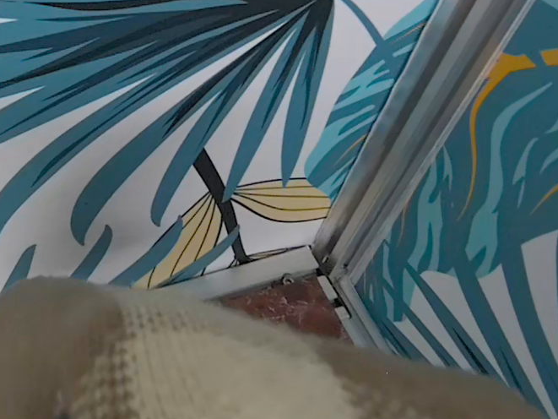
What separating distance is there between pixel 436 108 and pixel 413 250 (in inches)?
5.31

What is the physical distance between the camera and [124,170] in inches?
15.16

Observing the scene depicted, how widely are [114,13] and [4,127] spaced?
9.2cm

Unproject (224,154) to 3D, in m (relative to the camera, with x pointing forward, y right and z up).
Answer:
(0.429, -0.042, 0.038)

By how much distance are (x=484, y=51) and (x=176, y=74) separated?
0.207 m

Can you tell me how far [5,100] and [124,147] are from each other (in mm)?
96

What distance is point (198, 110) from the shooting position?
37.8 centimetres

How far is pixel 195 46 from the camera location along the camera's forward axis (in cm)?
33.4

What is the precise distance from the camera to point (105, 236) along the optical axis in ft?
1.421

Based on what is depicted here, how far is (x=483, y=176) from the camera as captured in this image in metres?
0.468

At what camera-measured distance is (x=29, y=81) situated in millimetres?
287

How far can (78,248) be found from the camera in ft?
1.405

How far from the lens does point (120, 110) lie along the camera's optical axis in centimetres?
34.1

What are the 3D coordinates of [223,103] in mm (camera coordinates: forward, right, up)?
(386, -38, 66)

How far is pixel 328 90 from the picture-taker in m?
0.433

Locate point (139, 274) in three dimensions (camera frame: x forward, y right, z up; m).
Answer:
(0.496, -0.122, -0.053)
